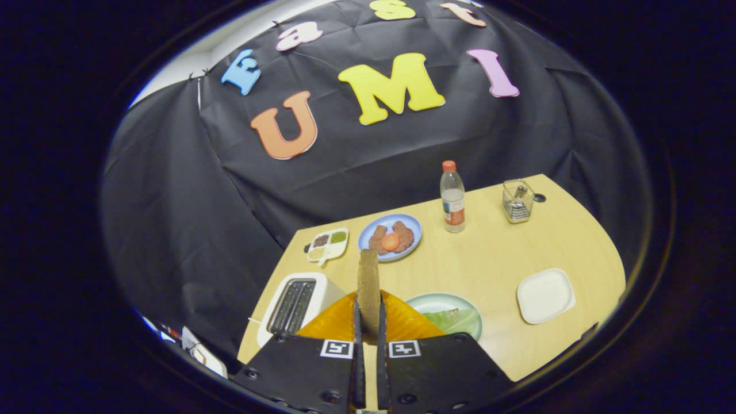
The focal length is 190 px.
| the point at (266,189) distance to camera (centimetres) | 81.4 |
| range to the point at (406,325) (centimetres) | 8.5 |
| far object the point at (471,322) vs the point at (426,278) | point at (426,278) |
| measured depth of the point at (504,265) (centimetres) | 34.6 |
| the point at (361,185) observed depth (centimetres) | 80.3 |
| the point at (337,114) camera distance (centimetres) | 65.1 |
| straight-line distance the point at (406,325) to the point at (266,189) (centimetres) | 93.8 |
